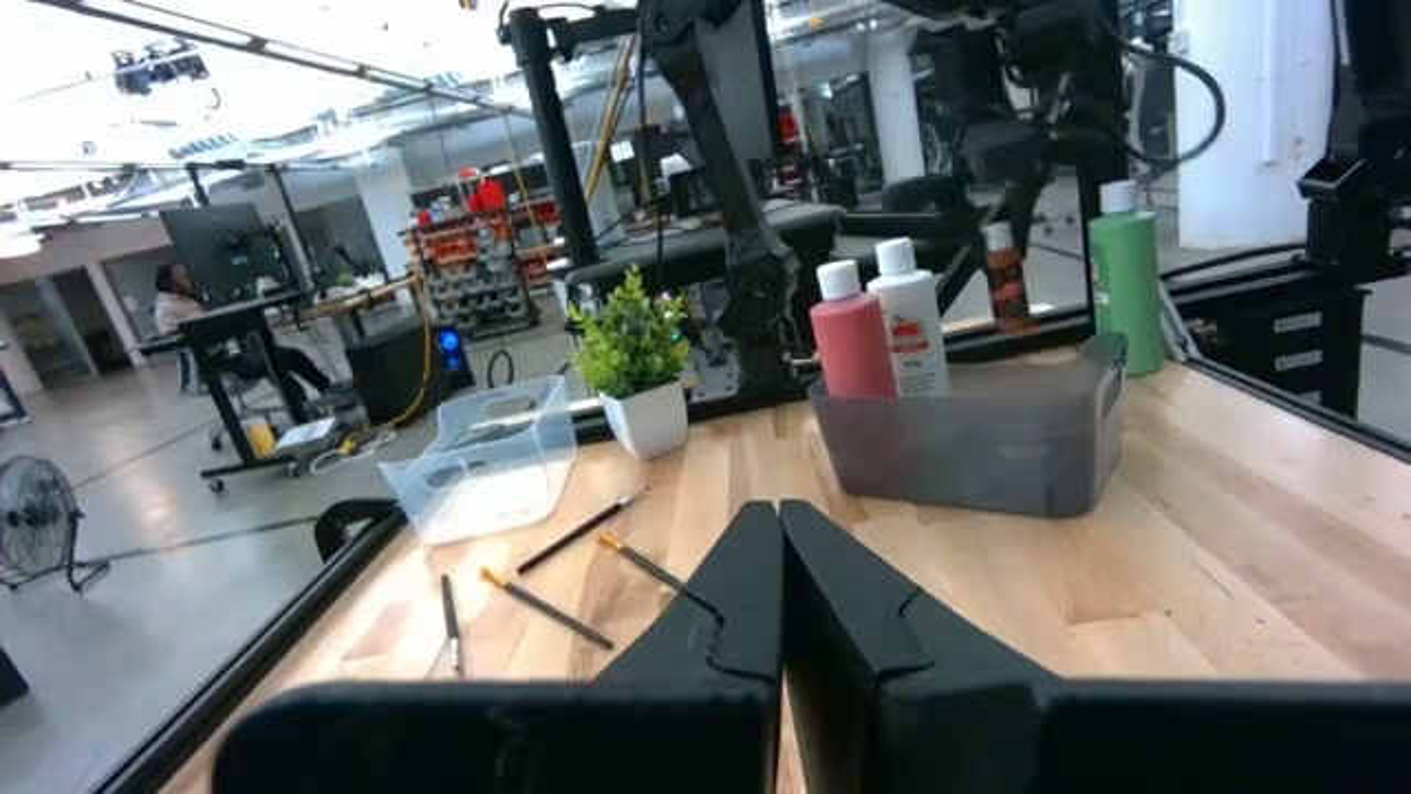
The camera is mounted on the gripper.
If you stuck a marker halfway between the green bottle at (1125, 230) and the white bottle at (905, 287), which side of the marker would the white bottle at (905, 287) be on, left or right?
left
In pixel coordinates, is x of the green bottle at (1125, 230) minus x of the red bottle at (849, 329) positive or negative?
positive
